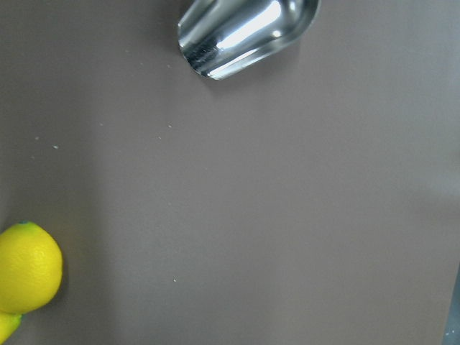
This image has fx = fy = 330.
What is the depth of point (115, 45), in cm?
32.8
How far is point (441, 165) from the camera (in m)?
0.418
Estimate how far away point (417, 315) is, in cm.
45.3
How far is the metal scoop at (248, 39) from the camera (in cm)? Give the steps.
True size ≈ 11.8 cm
Endpoints: (178, 39), (295, 39)
Apparent size = 295 - 178 = 117 px
Depth = focal length · true size / apparent size = 330 · 11.8 / 117 = 33.3 cm
